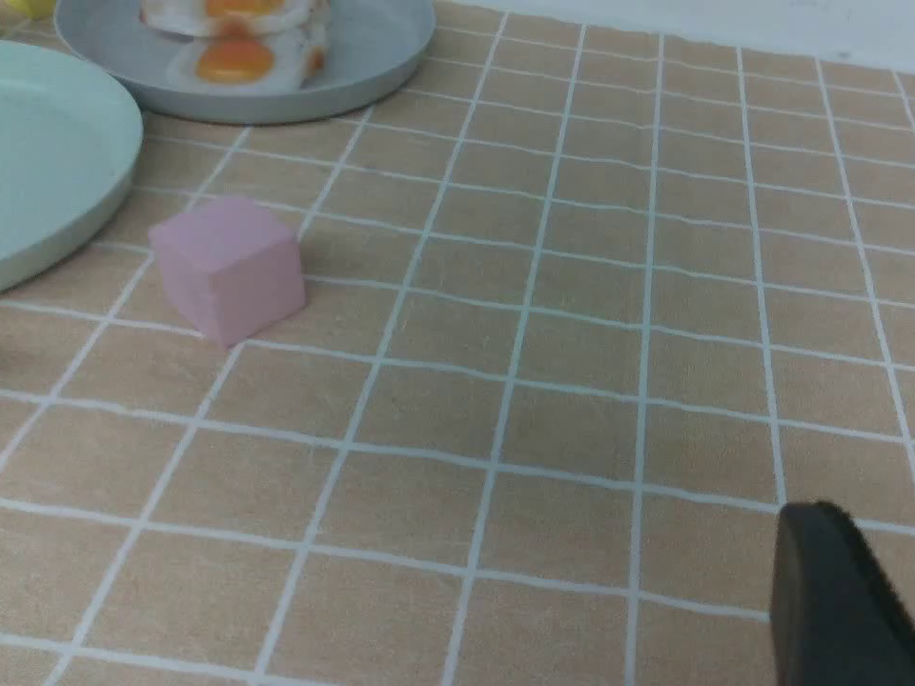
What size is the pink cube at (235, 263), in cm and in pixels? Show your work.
Actual span ≈ 5.2 cm
Opposite edges: (167, 298), (295, 234)
Apparent span = sqrt((295 - 167)^2 + (298 - 234)^2) = 143 px
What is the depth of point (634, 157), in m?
0.424
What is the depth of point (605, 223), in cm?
38.3
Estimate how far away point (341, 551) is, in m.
0.251
